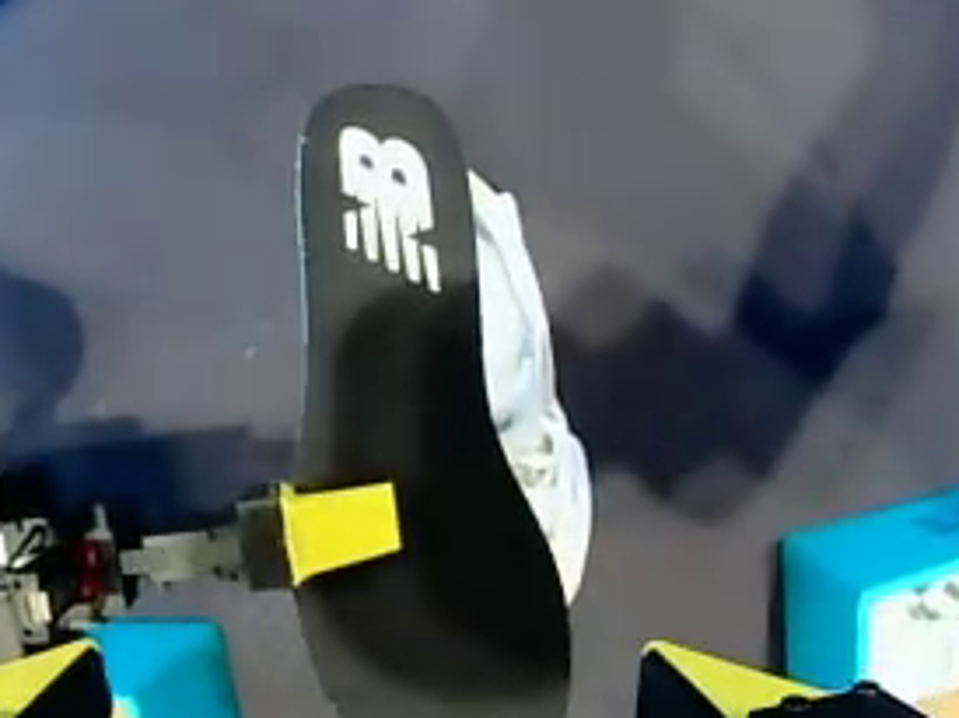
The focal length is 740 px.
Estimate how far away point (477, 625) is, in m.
0.232
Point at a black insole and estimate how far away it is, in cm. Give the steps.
Pixel: (442, 639)
Edge pixels: (294, 481), (495, 434)
Size in the image = √((495 − 294)² + (481 − 434)²) = 206 px
True size ≈ 6.5 cm
Depth = focal length × true size ÷ size in the image = 740 × 6.5 ÷ 206 = 23.3 cm
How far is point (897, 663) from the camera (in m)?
0.362
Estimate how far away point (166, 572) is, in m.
0.204
